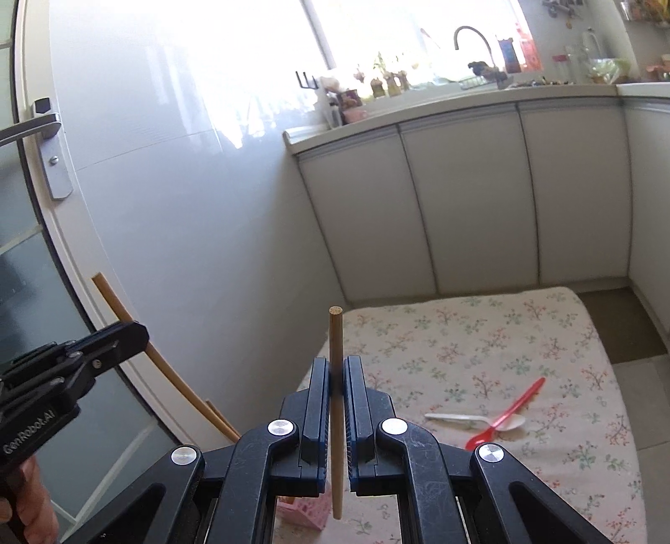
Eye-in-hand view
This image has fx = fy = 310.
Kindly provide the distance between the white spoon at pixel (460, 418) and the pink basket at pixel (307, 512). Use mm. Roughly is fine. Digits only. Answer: 250
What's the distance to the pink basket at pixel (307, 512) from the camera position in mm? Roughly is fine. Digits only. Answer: 285
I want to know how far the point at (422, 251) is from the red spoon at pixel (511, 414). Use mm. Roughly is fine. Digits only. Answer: 744
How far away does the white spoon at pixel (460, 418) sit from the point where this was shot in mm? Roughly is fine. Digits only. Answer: 398
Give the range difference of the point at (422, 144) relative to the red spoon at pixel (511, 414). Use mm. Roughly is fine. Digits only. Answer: 502
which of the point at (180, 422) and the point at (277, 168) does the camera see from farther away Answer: point at (277, 168)
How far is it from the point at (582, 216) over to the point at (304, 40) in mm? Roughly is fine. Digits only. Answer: 1416
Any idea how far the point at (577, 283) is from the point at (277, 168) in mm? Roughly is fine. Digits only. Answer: 1114
